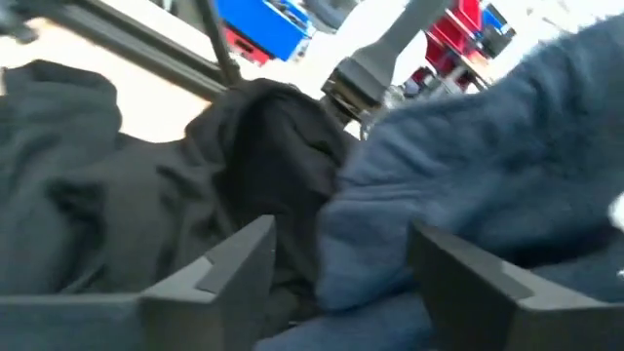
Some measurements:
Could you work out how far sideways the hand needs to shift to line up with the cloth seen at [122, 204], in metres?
I'd say 0.128 m to the left.
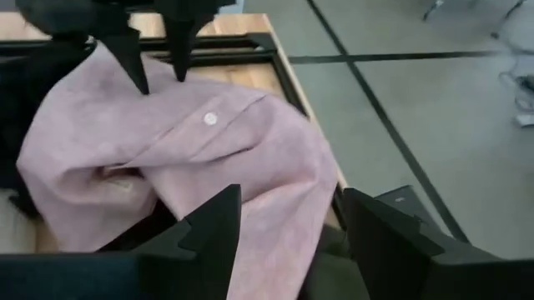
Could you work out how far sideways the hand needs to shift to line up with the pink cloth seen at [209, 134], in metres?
I'd say 0.068 m to the left.
